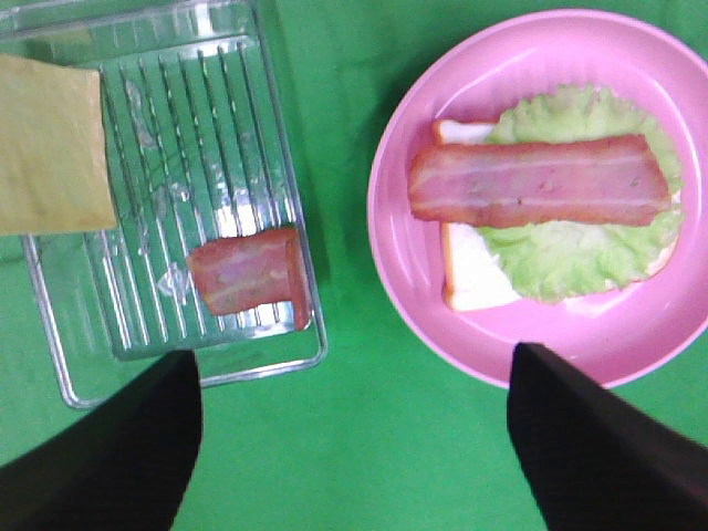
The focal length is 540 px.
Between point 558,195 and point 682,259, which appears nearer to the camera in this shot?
point 558,195

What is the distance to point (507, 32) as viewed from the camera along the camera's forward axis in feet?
0.924

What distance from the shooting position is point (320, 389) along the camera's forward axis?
331mm

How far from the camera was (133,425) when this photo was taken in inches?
3.43

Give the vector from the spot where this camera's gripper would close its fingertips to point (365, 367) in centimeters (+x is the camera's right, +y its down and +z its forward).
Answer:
(0.9, 4.5, 20.9)

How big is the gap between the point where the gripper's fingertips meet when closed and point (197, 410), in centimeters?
3.3

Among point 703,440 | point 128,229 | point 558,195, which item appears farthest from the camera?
point 703,440

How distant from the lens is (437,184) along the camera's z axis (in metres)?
0.291

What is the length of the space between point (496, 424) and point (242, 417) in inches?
6.10

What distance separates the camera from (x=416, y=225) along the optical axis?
31.3 centimetres

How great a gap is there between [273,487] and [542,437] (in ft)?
0.896

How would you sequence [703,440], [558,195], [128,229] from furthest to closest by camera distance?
1. [703,440]
2. [128,229]
3. [558,195]

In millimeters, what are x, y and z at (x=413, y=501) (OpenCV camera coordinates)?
(38, 162, 343)

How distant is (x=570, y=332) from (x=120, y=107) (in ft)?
0.946

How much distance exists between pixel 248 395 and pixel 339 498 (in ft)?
0.284

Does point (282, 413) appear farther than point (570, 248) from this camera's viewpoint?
Yes

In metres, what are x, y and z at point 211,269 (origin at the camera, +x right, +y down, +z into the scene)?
(-0.080, 0.016, 0.313)

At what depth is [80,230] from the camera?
0.284 metres

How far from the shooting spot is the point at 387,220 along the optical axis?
30.1cm

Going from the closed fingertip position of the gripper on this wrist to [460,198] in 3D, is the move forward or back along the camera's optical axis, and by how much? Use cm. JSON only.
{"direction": "forward", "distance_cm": 17.0}

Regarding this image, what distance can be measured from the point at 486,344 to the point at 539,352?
21.3 cm

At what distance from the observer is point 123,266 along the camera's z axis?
315 millimetres

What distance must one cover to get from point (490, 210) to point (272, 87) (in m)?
0.138

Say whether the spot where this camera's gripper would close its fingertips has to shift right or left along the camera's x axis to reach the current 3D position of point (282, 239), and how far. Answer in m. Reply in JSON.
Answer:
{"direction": "left", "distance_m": 0.037}

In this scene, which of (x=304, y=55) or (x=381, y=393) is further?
(x=381, y=393)

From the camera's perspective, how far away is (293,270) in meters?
0.291

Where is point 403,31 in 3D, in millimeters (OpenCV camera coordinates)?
(29, -117, 307)
